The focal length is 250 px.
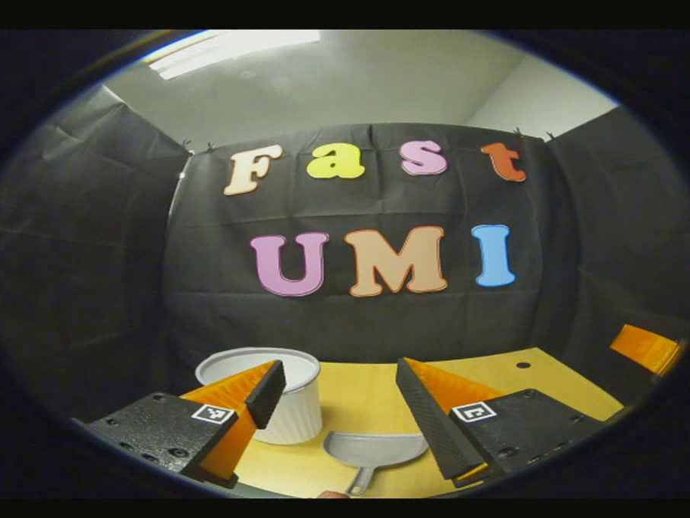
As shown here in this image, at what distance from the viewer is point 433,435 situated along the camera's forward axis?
0.211 ft

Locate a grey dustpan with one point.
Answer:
(376,448)

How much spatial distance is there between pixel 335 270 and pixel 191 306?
1.861 ft

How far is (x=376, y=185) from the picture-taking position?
2.360 feet

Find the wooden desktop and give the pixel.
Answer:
(541, 383)

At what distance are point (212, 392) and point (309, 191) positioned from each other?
0.75 metres

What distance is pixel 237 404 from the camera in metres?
0.07

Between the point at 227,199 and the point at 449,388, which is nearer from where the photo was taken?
the point at 449,388

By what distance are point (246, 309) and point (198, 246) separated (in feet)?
1.06

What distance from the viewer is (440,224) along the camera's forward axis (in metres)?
0.67

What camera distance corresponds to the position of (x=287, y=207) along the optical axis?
0.74 metres

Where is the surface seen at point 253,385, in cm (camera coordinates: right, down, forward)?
(-4.2, 6.5, 9.2)

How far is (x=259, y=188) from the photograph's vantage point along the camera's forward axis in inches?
30.16

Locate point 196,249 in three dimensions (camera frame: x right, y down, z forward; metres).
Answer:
(-0.540, -0.044, 0.765)

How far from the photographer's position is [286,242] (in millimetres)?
744

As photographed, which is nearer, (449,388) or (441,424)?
(441,424)

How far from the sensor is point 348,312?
0.71 m

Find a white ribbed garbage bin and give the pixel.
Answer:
(292, 410)

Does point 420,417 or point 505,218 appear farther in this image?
point 505,218

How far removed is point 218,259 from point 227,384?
0.76 metres
